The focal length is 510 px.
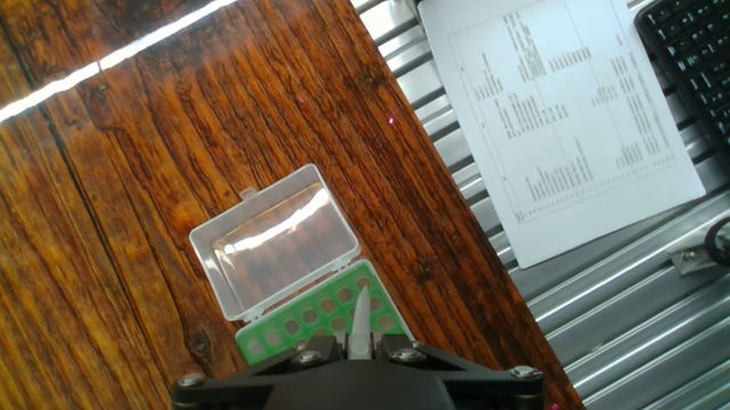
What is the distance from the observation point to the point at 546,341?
1.802 feet

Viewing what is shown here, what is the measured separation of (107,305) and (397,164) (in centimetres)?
34.3

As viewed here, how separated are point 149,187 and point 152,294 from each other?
11.4 centimetres

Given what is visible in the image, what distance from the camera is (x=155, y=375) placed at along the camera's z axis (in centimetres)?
54.7

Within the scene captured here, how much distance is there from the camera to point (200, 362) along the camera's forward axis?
21.55 inches

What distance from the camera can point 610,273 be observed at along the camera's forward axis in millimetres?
553

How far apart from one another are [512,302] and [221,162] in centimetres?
34.6

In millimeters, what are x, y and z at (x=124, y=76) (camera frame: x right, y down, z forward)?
(-262, -133, 557)

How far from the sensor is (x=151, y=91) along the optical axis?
557 mm

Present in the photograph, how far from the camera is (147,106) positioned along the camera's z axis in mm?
556

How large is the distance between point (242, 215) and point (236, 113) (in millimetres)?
142

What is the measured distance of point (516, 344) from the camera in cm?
54.9

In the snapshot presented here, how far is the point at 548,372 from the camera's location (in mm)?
549

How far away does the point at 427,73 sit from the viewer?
559mm

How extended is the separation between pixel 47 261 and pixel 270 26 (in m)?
0.346

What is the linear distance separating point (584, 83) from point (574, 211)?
138 mm

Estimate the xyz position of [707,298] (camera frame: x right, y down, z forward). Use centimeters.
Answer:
(36.3, 10.6, 55.3)

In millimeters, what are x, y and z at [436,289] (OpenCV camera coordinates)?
(73, 96, 551)
